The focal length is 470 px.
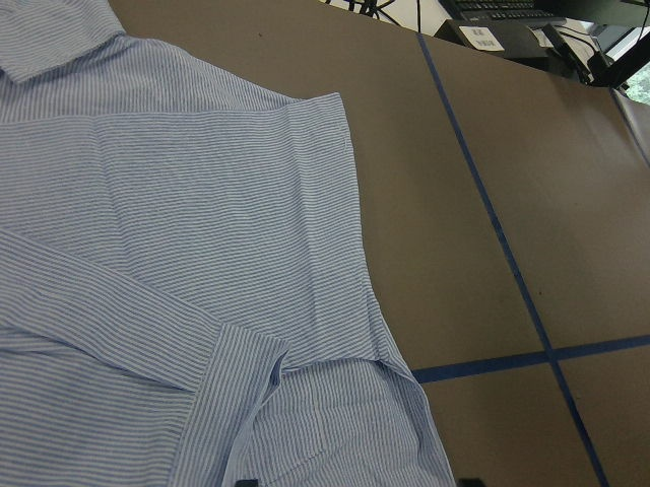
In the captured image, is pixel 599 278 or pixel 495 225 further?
pixel 599 278

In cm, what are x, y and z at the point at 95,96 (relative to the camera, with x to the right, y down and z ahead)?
(-15.6, -10.1, 32.0)

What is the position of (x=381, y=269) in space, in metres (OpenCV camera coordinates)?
(0.043, 0.018, 0.364)

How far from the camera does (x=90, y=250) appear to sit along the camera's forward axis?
0.269 metres

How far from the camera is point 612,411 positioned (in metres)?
0.406

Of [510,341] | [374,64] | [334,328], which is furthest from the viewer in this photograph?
[374,64]

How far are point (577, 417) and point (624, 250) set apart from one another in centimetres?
25.5

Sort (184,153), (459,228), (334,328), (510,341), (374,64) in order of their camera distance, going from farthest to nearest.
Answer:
(374,64) → (459,228) → (510,341) → (184,153) → (334,328)

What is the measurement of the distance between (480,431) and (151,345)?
23.2 centimetres

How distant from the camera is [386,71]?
499 mm

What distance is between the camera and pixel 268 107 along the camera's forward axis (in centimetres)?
39.1

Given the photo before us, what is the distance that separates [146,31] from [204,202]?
0.159 m

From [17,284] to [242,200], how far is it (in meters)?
0.144

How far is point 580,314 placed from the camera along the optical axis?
1.477 ft

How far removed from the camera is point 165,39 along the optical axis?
376mm

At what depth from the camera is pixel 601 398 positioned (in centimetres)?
40.7

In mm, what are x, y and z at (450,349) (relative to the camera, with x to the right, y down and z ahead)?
(94, 78, 357)

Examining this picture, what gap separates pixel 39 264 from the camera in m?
0.250

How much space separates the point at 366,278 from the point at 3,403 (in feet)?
0.713

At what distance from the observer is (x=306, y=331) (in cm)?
29.6

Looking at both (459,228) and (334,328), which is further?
(459,228)

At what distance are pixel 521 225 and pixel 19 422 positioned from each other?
43.9 cm

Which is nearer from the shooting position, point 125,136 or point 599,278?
point 125,136
